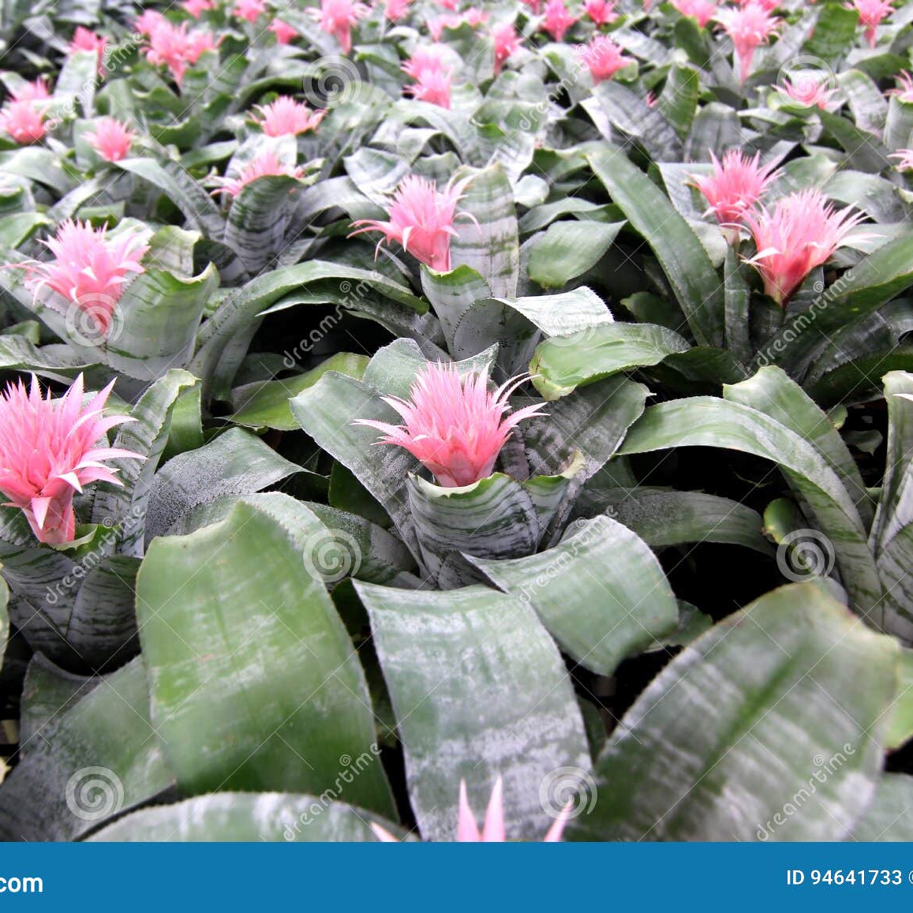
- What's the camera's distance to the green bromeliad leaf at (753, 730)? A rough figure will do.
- Its depth is about 0.44 m.
